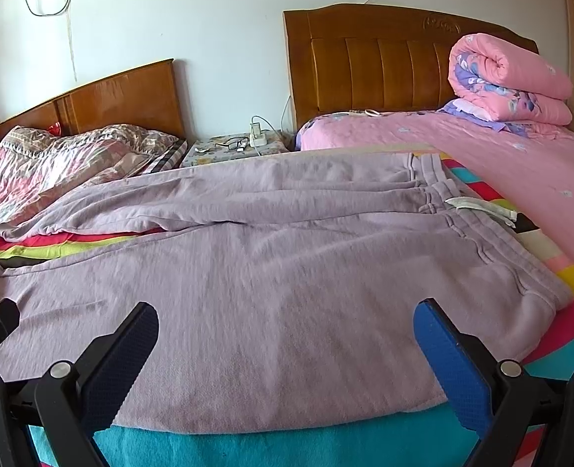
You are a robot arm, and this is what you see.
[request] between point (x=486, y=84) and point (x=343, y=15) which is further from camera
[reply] Point (x=343, y=15) is more distant.
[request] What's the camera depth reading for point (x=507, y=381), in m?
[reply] Around 0.06 meters.
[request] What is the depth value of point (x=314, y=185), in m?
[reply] Its depth is about 0.43 meters.
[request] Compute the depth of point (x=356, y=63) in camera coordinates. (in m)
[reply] Close to 1.36 meters.
